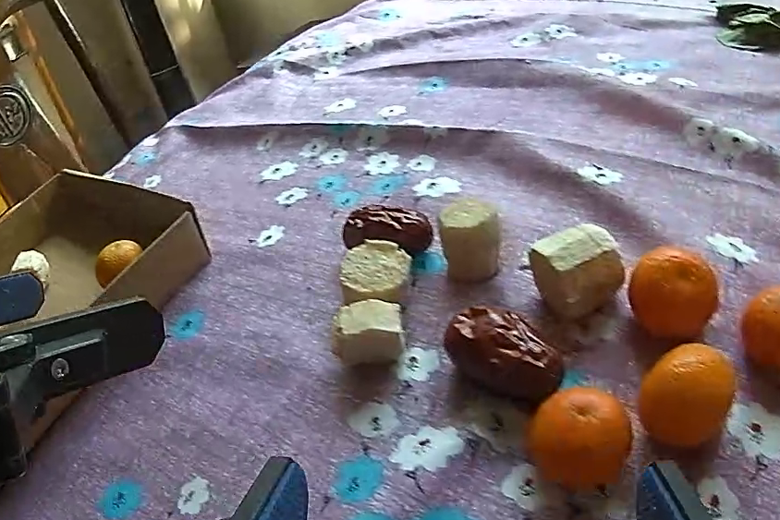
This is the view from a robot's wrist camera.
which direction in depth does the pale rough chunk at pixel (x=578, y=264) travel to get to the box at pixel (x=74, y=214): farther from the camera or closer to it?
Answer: Farther.
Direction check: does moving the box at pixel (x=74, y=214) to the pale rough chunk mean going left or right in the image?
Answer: Right.
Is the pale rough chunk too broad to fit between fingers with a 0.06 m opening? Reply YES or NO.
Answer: NO.
